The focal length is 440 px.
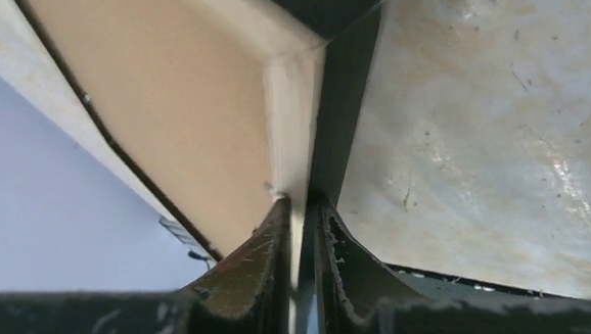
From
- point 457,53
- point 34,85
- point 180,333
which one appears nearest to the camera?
point 180,333

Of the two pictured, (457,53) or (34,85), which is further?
(34,85)

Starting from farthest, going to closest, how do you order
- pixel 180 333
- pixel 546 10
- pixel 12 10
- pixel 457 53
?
pixel 12 10, pixel 457 53, pixel 546 10, pixel 180 333

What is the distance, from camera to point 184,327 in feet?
0.106

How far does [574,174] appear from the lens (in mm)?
200

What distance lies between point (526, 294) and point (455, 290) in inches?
2.53

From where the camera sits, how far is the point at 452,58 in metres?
0.188

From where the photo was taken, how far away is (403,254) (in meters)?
0.381

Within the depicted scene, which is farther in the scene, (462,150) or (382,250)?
(382,250)

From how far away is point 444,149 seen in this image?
24.0cm

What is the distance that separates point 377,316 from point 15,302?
0.027 metres

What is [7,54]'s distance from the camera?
1.908 ft

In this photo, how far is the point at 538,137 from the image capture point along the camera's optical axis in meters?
0.196

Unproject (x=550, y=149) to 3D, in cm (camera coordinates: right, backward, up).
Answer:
(11.7, -19.7, 0.8)

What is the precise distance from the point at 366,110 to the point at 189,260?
75.8cm

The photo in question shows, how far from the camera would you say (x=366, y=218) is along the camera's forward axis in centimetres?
36.2

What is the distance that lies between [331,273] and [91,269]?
0.838 metres

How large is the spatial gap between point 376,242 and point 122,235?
609 millimetres

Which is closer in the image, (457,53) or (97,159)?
(457,53)

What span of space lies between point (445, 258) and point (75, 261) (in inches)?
27.21

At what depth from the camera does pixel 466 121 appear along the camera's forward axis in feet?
0.698

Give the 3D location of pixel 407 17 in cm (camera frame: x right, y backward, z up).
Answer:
(4.8, -18.4, 6.4)

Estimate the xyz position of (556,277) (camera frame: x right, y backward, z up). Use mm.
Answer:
(166, -275, -70)
